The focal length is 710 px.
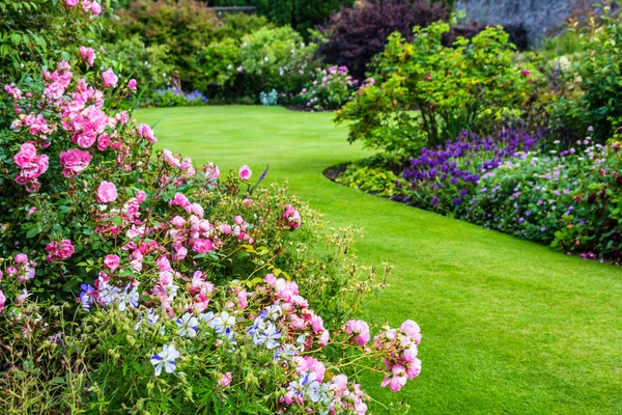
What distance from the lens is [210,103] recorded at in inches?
762

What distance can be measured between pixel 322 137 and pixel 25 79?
8.65 metres

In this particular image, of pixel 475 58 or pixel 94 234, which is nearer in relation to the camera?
pixel 94 234

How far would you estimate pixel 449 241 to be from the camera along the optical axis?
19.7 ft

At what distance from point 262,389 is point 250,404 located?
29cm

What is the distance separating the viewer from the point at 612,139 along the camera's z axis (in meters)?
6.77

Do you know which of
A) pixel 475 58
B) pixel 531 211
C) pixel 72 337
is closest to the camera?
pixel 72 337

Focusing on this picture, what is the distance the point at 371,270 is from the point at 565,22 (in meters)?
20.7

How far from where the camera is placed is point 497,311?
4.43 metres

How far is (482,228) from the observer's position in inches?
255

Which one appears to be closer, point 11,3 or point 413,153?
point 11,3

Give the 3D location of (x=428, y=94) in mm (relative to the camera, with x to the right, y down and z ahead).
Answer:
(1385, -1324, 8320)

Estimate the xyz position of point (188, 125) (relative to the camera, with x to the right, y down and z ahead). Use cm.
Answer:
(-236, -158, 1355)

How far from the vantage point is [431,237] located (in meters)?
6.11

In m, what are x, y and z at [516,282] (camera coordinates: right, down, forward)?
(1.45, 0.53, 4.96)

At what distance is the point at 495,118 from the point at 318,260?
580cm

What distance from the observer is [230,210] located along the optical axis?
357cm

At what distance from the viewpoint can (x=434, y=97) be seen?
27.0ft

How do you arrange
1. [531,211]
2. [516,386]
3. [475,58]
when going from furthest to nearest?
[475,58] → [531,211] → [516,386]

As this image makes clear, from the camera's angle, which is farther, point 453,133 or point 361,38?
point 361,38

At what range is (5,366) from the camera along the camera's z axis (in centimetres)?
259

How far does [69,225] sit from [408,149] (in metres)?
6.21

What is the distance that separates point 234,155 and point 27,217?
7.03m
